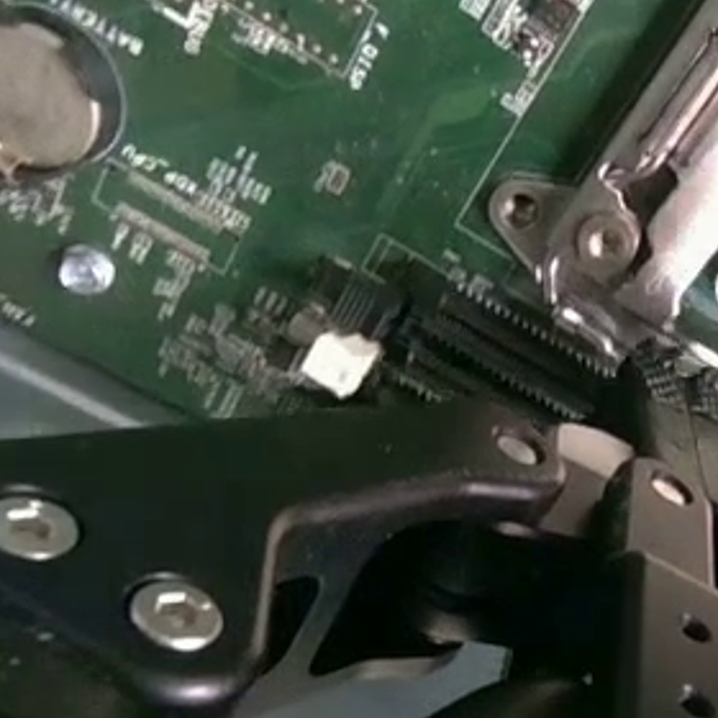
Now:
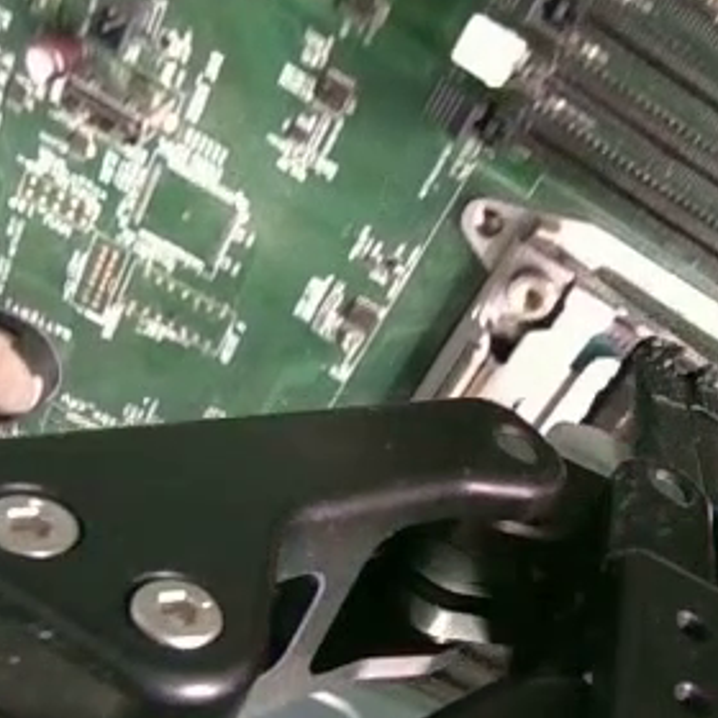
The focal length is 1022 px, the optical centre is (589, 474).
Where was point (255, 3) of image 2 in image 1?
out of view
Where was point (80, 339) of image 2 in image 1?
[154, 55]
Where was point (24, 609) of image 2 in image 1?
on the gripper
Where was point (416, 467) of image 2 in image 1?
on the gripper
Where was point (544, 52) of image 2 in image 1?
out of view
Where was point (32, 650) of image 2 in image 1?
on the gripper
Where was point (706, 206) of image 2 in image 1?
out of view
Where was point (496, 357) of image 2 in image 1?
out of view
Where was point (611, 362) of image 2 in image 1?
out of view
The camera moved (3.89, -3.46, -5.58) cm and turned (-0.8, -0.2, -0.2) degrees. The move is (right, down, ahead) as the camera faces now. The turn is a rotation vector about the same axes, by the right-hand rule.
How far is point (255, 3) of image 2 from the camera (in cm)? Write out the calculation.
Match in image 1: out of view, so can't triangulate
Depth ≈ 16.1 cm
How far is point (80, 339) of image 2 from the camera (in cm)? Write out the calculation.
Match in image 1: (154, 55)
Lens distortion: small
Corrected for the turn = (154, 55) rotated by (0.8, 0.2, 0.2) degrees = (157, 37)
Parallax in y = 37 − 339 = -302 px
Pixels from centre = 37 − 474 = -437 px
Depth = (focal length × move down − pixels from centre × move ahead) / parallax = (1022 × (-3.46) − (-437) × (-5.58)) / (-302) = (-3536.12 − 2438.46) / (-302) = -5974.58 / (-302) = 19.8 cm
